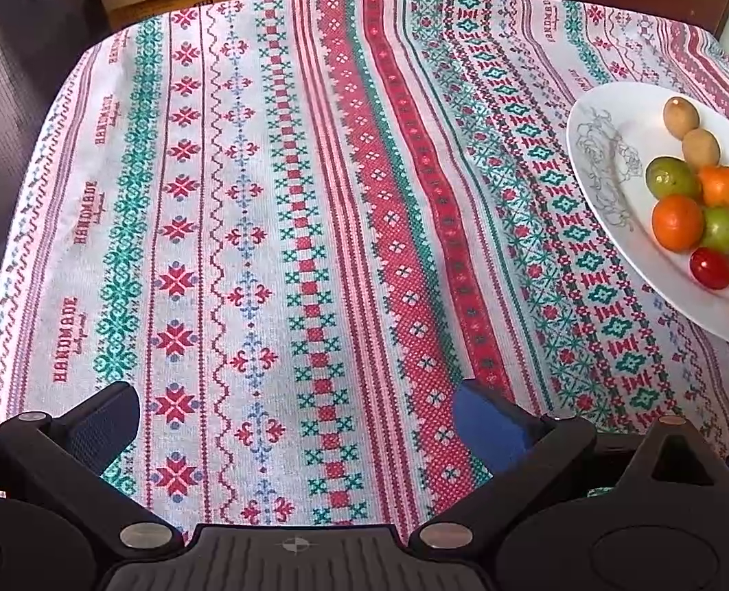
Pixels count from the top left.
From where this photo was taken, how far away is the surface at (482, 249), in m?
~0.235 meters
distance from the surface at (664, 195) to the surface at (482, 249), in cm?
~11.6 centimeters
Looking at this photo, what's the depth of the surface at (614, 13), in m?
~0.340 meters
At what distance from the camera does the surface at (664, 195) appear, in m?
~0.243 meters
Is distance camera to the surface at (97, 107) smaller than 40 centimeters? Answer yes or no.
yes
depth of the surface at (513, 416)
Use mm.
~110 millimeters
